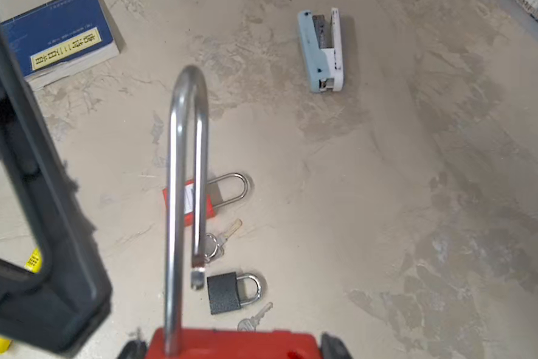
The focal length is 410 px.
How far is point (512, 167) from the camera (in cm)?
41.9
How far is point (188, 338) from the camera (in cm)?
9.1
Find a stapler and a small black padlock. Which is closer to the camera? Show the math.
Stapler: pixel (320, 35), depth ≈ 48.5 cm
Small black padlock: pixel (223, 291), depth ≈ 38.2 cm
Compare the depths: 38.2 < 48.5
Closer: small black padlock
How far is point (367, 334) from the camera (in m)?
0.365
